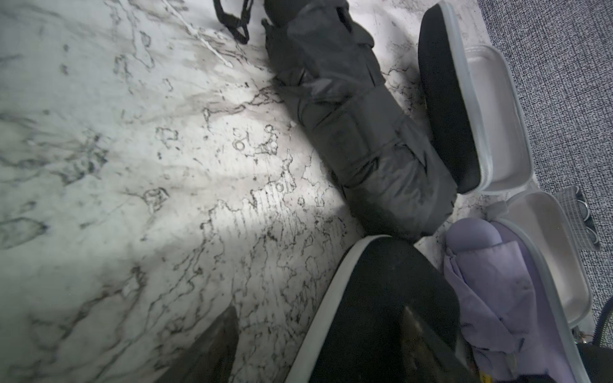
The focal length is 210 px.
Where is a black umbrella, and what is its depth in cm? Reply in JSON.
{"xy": [397, 184], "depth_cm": 11.5}
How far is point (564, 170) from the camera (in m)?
0.51
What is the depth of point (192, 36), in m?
0.11
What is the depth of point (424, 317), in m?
0.10
